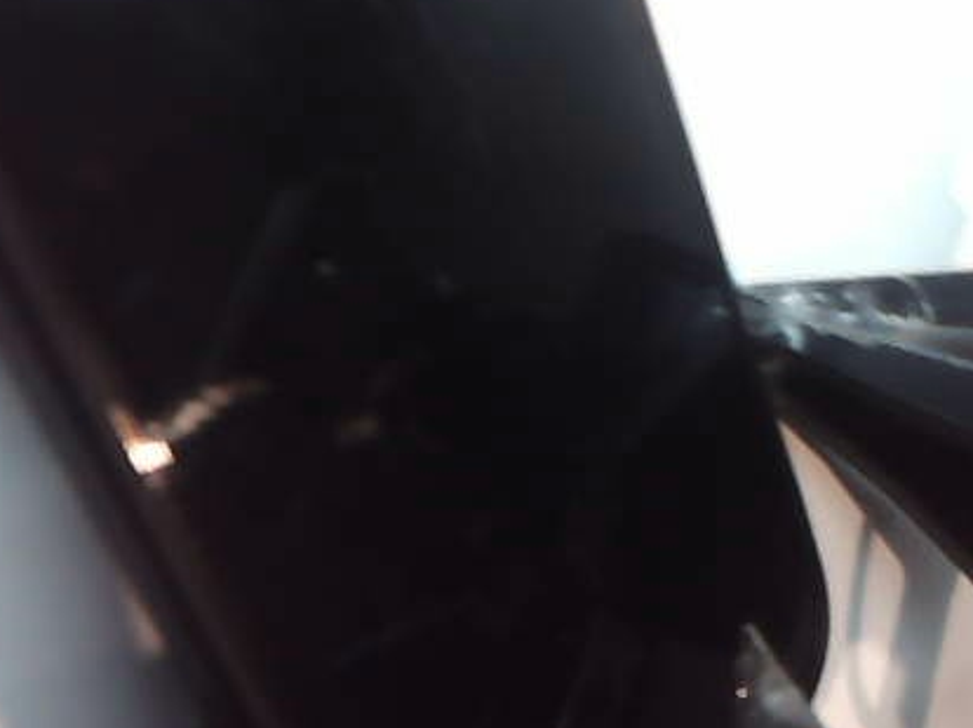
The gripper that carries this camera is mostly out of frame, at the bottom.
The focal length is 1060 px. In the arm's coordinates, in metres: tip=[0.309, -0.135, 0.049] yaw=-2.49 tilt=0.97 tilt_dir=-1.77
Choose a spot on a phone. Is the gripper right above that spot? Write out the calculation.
Phone: pixel (393, 313)
Where the gripper would land: (410, 656)
Offset right in the picture ≈ -0.004 m
Offset up in the picture ≈ 0.033 m
Picture right, in the arm's axes = (cos(yaw), sin(yaw)) = (cos(-2.49), sin(-2.49)) = (-0.795, -0.606)
Picture up, in the arm's axes = (-sin(yaw), cos(yaw)) = (0.606, -0.795)
Move = offset right × picture right + offset up × picture up = -0.004 × (-0.795, -0.606) + 0.033 × (0.606, -0.795) = (0.023, -0.024) m
Target = tip + move = (0.309, -0.135) + (0.023, -0.024) = (0.332, -0.159) m
Length of the move = √(0.023² + (-0.024)²) = 0.033 m
Lined up (within 0.02 m)? 0.033 ≥ 0.02, so no
